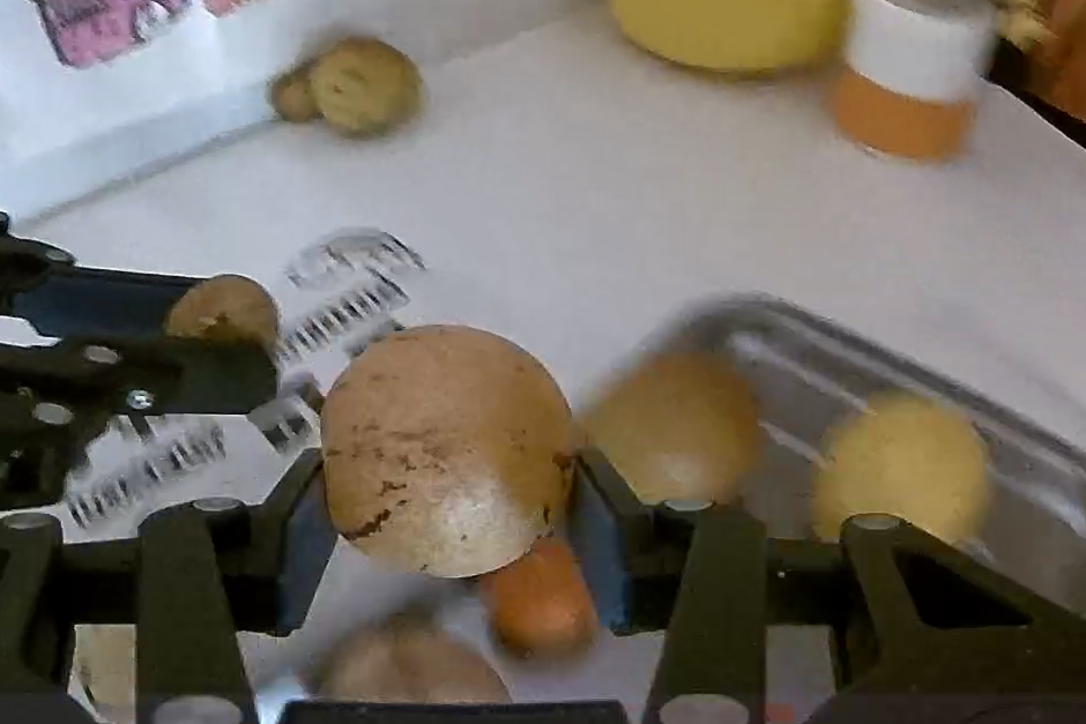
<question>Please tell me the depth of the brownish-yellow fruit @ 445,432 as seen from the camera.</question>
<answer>Roughly 12.3 centimetres from the viewpoint.</answer>
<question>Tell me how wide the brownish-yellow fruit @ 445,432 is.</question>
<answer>About 3.8 centimetres, judging by the image.</answer>
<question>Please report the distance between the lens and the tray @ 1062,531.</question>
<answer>I'd estimate 24.4 centimetres.</answer>
